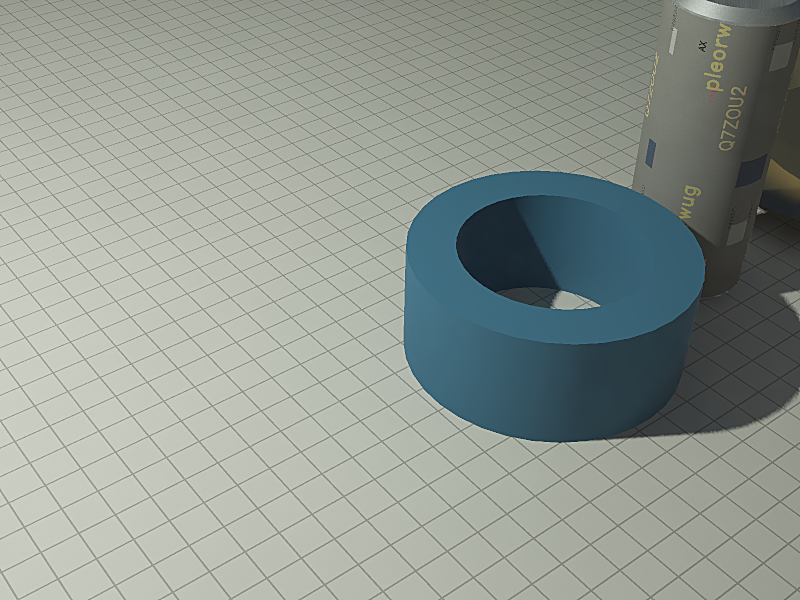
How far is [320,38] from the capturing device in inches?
26.83

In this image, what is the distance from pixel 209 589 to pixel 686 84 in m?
0.25

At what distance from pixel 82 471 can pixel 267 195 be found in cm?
19.0

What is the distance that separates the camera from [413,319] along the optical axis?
1.387ft

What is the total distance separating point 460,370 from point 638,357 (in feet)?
0.21

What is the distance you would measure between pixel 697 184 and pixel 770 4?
0.07 metres

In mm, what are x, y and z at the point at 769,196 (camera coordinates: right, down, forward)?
(175, -49, 521)

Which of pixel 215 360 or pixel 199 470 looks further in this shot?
pixel 215 360

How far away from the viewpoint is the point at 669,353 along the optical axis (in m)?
0.40

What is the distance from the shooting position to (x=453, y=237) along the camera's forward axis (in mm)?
430

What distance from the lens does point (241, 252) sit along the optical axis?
501mm

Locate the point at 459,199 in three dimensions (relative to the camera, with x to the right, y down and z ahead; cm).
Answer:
(2.4, -4.1, 45.1)

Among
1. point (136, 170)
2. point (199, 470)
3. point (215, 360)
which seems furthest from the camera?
point (136, 170)

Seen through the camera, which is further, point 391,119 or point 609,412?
point 391,119

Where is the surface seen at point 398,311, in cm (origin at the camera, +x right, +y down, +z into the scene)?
(-0.1, 0.5, 47.0)

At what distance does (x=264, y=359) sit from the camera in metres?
0.44

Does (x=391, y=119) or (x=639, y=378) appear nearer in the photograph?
(x=639, y=378)

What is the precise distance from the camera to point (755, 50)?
1.318 ft

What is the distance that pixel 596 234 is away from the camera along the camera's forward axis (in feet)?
1.50

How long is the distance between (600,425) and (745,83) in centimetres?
13.8

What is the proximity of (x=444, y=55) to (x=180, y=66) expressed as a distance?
15.7 cm

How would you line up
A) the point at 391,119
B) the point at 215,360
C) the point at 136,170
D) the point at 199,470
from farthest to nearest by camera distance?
the point at 391,119 > the point at 136,170 > the point at 215,360 > the point at 199,470

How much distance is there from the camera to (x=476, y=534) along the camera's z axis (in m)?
0.38
